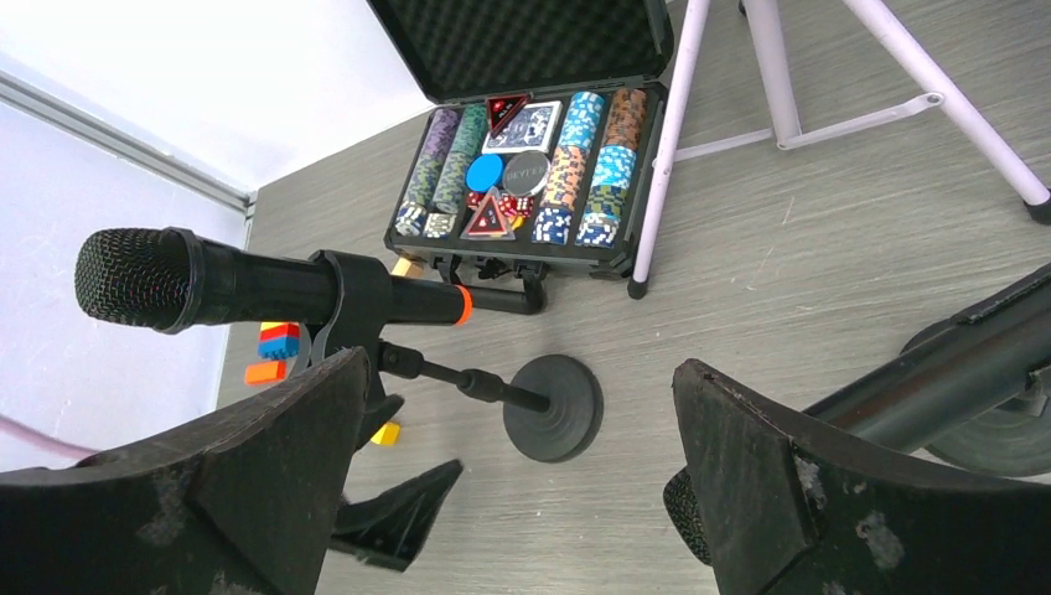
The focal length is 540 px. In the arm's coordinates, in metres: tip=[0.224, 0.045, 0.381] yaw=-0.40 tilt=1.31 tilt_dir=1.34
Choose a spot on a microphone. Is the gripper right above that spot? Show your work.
Microphone: pixel (162, 279)
Spot straight below the gripper: (751, 461)
Gap right in the image ≈ -0.163 m
Gap up in the image ≈ 0.051 m
Image right, in the arm's axes = (cos(yaw), sin(yaw)) = (cos(-0.40), sin(-0.40)) = (0.921, -0.389)
Image up, in the arm's axes = (-sin(yaw), cos(yaw)) = (0.389, 0.921)
Move = gap right × image right + gap up × image up = -0.163 × (0.921, -0.389) + 0.051 × (0.389, 0.921) = (-0.130, 0.110) m
New position = tip + move = (0.224, 0.045) + (-0.130, 0.110) = (0.094, 0.155) m
Length of the move = √((-0.130)² + 0.110²) = 0.170 m
Lined up (within 0.02 m)? 0.170 ≥ 0.02, so no
